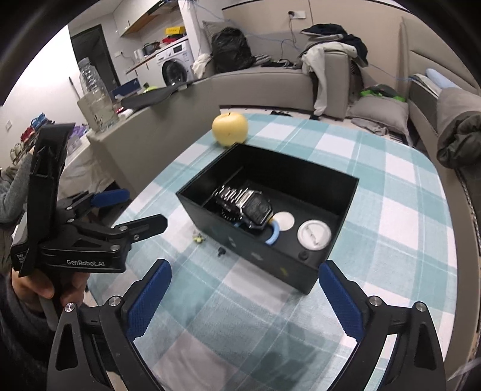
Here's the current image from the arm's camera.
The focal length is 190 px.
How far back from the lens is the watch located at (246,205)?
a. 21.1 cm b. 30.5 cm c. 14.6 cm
a
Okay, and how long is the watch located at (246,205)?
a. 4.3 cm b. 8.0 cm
b
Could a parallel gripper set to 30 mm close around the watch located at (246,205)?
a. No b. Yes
a
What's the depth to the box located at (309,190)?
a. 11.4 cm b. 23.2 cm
b
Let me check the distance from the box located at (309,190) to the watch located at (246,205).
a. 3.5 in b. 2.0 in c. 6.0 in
a
